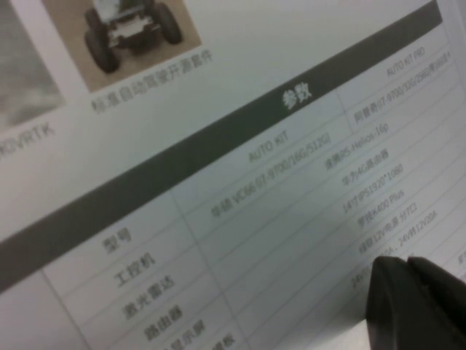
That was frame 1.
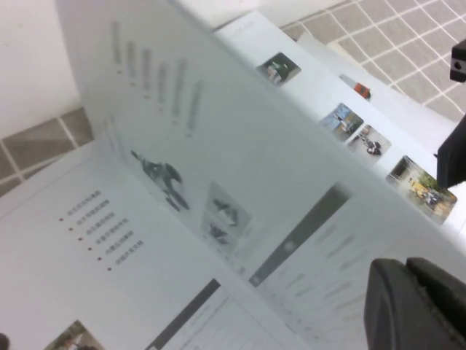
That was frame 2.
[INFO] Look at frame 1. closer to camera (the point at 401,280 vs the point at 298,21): The point at 401,280.
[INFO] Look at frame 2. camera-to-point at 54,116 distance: 15.3 inches.
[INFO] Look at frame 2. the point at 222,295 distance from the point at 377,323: 9.9 inches.
